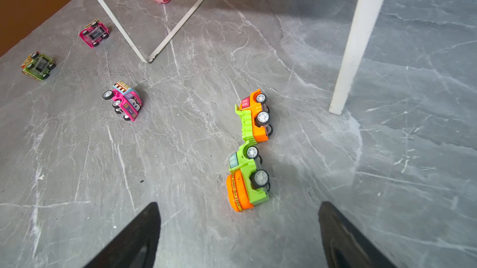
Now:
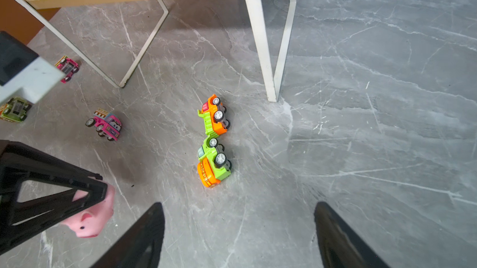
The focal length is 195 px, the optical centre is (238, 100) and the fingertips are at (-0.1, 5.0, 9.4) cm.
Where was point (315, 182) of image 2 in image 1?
[396, 246]
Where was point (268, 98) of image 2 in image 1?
[329, 108]
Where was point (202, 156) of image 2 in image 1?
[234, 166]
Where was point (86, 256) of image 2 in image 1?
[73, 256]
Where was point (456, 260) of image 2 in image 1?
out of view
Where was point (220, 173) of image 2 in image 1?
[258, 197]
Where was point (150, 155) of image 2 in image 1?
[168, 147]
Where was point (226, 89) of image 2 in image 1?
[271, 86]
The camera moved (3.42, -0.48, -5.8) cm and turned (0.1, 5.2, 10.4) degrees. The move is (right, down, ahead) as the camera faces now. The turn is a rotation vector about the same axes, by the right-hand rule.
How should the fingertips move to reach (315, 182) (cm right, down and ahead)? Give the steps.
Match in image 1: (396, 246)
Lens distortion: small
With the camera's turn undone = (396, 246) rotated by (-0.1, -5.2, -10.4) degrees = (390, 209)
Parallax in x = 390 - 315 = 75 px
Pixels from centre = 390 - 238 = 152 px
Depth = (focal length * move right - pixels from centre * move ahead) / parallax = (195 * 3.42 - 152 * (-5.8)) / 75 = (666.9 - (-881.6)) / 75 = 1548.5 / 75 = 20.6 cm
Right of the camera ~ 8.2 cm
Down from the camera ~ 8.2 cm
Offset = (right, down, depth) - fingertips = (8.2, 8.2, 20.6) - (-0.1, 5.0, 9.4) = (8.3, 3.2, 11.2) cm
Between the fingers? no
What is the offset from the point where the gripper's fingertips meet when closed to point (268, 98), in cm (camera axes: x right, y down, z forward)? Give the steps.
Match in image 1: (329, 108)
Lens distortion: small
With the camera's turn undone = (329, 108) rotated by (-0.1, -5.2, -10.4) degrees = (308, 94)
Parallax in x = 308 - 268 = 40 px
Pixels from centre = 308 - 238 = 70 px
Depth = (focal length * move right - pixels from centre * move ahead) / parallax = (195 * 3.42 - 70 * (-5.8)) / 40 = (666.9 - (-406)) / 40 = 1072.9 / 40 = 26.8 cm
Right of the camera = (x - centre x) * depth / focal length = (268 - 238) * 26.8 / 195 = 4.1 cm
Down from the camera = (y - centre y) * depth / focal length = (98 - 100) * 26.8 / 195 = -0.3 cm
Offset = (right, down, depth) - fingertips = (4.1, -0.3, 26.8) - (-0.1, 5.0, 9.4) = (4.2, -5.3, 17.4) cm
Between the fingers? no
